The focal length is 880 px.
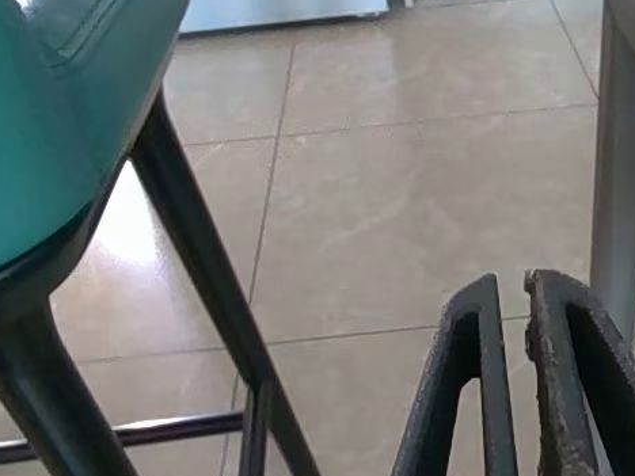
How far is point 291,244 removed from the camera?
138.4 cm

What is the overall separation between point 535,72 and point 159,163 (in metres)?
1.234

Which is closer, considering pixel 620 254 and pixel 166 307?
pixel 620 254

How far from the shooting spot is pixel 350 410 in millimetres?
1057

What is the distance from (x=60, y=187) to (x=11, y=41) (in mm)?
64

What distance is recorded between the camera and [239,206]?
4.934 ft

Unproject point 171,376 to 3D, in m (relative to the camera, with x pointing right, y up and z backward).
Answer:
(-0.186, -0.183, -1.168)

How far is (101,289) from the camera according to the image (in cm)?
135.6

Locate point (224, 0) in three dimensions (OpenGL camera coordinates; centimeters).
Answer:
(-19.9, 53.8, -210.1)

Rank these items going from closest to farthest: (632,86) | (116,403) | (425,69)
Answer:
(632,86) → (116,403) → (425,69)

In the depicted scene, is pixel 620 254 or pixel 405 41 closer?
pixel 620 254

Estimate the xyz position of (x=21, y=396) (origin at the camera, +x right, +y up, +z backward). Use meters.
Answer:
(-0.143, -0.079, -0.447)

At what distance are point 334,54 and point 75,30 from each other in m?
1.590

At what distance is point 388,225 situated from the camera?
138.5 cm

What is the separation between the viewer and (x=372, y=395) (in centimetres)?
107.3

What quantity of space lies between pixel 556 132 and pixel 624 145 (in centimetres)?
96.9

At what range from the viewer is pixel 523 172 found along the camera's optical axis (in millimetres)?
1455

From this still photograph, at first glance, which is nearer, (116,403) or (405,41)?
(116,403)

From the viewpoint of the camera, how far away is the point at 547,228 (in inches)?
51.52

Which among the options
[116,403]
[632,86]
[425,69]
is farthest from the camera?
[425,69]

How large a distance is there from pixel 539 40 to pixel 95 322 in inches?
44.37

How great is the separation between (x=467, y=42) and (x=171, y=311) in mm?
991

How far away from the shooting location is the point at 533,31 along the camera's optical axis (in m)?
1.916
